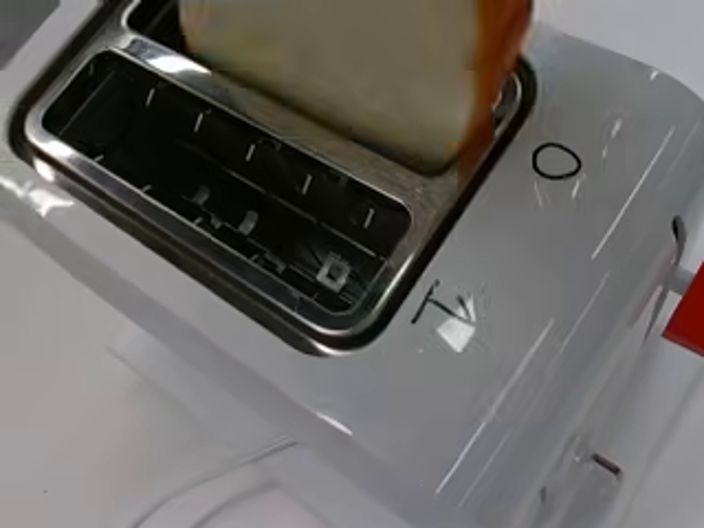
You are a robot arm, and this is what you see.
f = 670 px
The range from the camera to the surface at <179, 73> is 231 mm.
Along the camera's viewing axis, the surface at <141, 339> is 451 mm out.
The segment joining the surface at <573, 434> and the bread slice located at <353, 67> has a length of 119 mm.
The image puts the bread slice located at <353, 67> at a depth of 191 mm.
